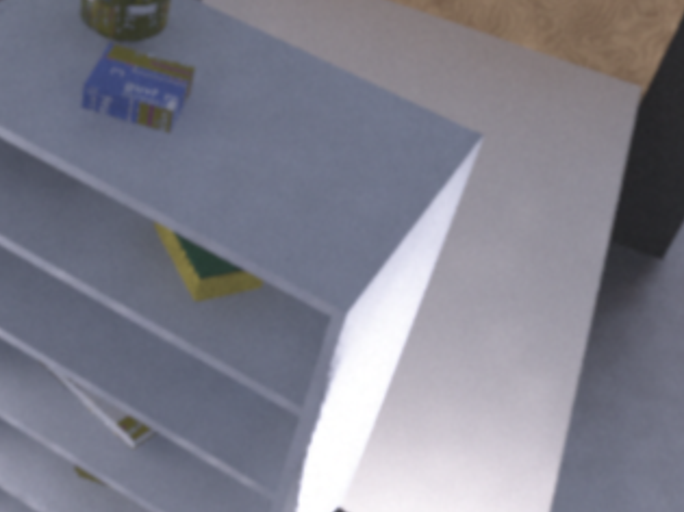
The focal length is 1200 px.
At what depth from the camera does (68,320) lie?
1.21 m

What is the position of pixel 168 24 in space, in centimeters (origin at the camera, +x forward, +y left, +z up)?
(117.0, 17.2, 22.9)

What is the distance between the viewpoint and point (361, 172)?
1071 millimetres

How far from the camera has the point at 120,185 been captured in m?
0.99

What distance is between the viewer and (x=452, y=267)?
200.0 centimetres

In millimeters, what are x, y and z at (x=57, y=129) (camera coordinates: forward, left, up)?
(1024, 247, 111)

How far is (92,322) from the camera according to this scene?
1219 millimetres

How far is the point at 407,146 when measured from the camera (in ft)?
3.65

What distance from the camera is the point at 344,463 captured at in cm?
138.5

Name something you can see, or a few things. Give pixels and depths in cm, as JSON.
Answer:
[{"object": "box", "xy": [137, 87], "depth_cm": 104.4}]

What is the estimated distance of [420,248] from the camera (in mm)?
1125

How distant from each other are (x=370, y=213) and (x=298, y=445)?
0.708 ft
